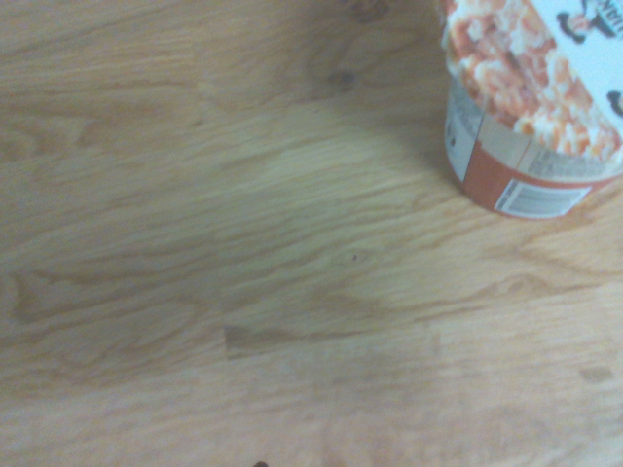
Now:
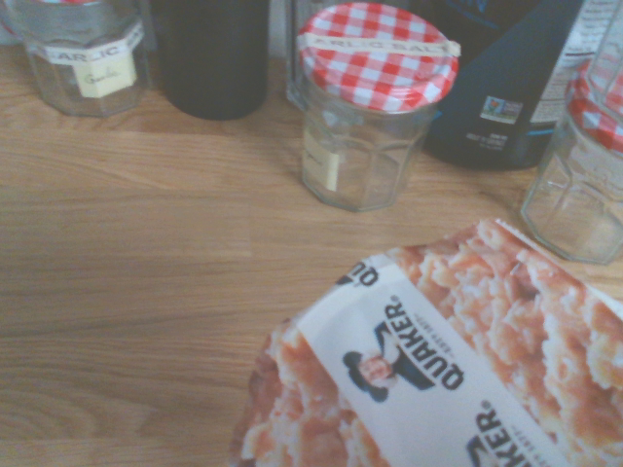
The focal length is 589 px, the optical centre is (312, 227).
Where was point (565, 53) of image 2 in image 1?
out of view
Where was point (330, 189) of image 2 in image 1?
out of view
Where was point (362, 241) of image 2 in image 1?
out of view
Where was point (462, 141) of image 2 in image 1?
out of view
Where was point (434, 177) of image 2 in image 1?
out of view
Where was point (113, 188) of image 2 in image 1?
out of view
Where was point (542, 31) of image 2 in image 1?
out of view
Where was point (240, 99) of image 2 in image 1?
out of view
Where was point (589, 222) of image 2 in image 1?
out of view
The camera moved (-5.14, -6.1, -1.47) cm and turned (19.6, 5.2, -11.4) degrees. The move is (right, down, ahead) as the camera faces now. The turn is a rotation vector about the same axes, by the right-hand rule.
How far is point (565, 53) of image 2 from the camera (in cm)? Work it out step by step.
Match in image 1: out of view, so can't triangulate
Depth ≈ 32.7 cm
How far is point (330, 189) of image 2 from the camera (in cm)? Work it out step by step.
Match in image 1: out of view, so can't triangulate
Depth ≈ 35.5 cm
